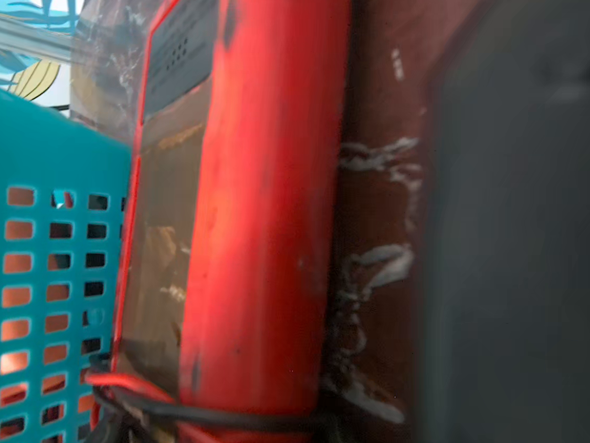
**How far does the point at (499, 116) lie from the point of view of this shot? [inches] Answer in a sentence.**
The point at (499, 116) has a depth from the camera of 3.0 in.

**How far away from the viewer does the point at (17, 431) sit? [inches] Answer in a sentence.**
In this image, the depth of the point at (17, 431) is roughly 4.4 in.

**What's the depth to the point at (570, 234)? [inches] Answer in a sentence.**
The range from the camera to the point at (570, 234) is 2.7 in.

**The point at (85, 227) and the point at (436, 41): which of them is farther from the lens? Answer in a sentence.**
Between the point at (85, 227) and the point at (436, 41), the one lying at greater depth is the point at (85, 227).

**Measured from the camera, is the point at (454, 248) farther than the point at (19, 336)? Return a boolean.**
false

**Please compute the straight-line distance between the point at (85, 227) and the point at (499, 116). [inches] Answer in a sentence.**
As the crow flies, the point at (85, 227) to the point at (499, 116) is 5.4 in.

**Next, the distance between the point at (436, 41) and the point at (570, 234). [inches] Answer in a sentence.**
The segment joining the point at (436, 41) and the point at (570, 234) has a length of 1.7 in.

